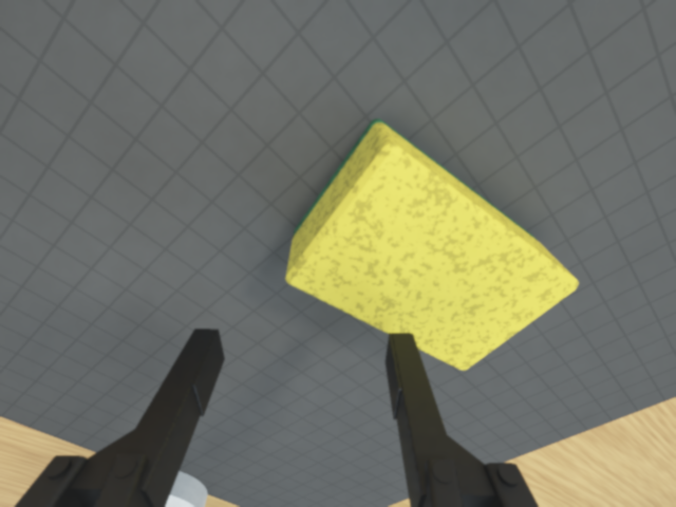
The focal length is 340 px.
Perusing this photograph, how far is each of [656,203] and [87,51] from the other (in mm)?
232

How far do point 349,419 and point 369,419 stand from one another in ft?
0.047

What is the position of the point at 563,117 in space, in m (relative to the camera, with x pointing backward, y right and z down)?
(-0.128, 0.086, -0.052)

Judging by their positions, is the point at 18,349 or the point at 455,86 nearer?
the point at 455,86

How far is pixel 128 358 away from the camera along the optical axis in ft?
0.647

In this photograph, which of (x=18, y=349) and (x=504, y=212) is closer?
(x=504, y=212)

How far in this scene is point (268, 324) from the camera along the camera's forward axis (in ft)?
0.606

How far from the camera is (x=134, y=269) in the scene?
0.534 ft

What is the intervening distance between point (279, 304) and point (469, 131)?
0.392 ft

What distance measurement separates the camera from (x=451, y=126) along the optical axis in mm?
129

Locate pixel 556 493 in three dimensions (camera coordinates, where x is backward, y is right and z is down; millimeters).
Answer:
(-316, 204, 225)

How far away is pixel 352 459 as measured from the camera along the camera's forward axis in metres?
0.268

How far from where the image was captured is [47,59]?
4.50 inches

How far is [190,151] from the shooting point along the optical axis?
0.434ft

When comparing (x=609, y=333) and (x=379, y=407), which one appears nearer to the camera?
(x=609, y=333)

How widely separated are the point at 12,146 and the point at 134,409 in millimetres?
174

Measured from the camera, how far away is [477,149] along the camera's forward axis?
5.29 inches

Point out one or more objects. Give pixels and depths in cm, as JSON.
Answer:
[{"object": "sponge", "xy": [421, 252], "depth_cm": 11.6}]
